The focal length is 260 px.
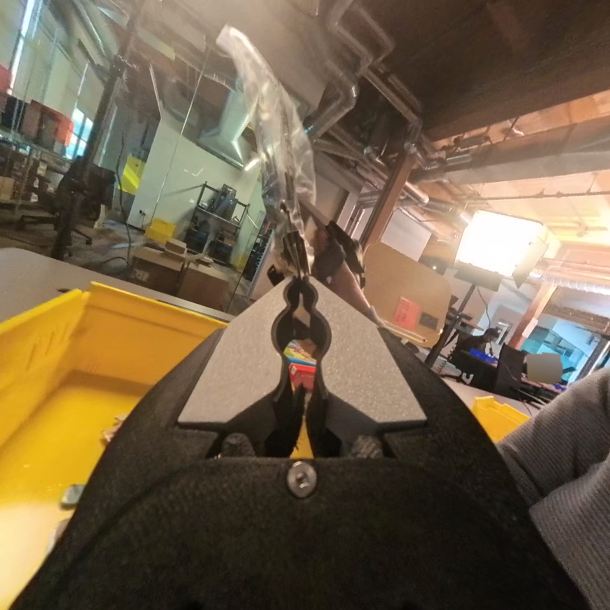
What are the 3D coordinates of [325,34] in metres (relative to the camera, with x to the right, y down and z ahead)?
(0.185, -2.413, 2.280)

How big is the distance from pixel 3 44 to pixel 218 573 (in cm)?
587.4

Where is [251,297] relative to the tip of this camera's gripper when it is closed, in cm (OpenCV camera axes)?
(-91.8, -11.3, 423.6)

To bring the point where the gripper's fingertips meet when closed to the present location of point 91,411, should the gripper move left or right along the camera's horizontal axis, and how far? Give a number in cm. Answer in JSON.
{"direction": "left", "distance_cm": 20.5}

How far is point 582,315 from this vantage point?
4822mm

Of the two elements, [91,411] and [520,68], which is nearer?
[91,411]

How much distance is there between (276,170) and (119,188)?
5.943m

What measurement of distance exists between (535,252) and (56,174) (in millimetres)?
5210

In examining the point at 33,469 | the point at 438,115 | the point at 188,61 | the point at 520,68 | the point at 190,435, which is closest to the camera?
the point at 190,435

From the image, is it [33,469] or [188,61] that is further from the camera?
[188,61]

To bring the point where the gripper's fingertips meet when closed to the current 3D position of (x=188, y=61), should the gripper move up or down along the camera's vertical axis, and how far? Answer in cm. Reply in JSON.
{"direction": "up", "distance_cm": 324.2}

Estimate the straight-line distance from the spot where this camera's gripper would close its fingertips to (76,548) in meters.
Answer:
0.128

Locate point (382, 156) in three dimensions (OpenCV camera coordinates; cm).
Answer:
(107.2, -205.4, 354.7)

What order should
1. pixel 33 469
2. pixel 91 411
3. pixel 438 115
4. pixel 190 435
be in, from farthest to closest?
pixel 438 115
pixel 91 411
pixel 33 469
pixel 190 435

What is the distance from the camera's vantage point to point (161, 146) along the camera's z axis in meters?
4.693

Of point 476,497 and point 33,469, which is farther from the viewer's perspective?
point 33,469

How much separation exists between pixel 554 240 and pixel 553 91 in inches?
161.56

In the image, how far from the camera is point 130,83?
440.8 cm

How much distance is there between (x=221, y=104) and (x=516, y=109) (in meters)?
4.271

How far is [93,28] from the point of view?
138.88 inches

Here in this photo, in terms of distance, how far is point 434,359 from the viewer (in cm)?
124.6

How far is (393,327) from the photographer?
0.735 m

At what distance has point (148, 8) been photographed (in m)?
2.650

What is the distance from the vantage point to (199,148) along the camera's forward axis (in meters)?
4.866

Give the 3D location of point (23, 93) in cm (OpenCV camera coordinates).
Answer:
(-406.0, -304.4, 369.0)

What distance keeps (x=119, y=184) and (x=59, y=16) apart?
2253mm

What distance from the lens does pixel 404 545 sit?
0.138 ft
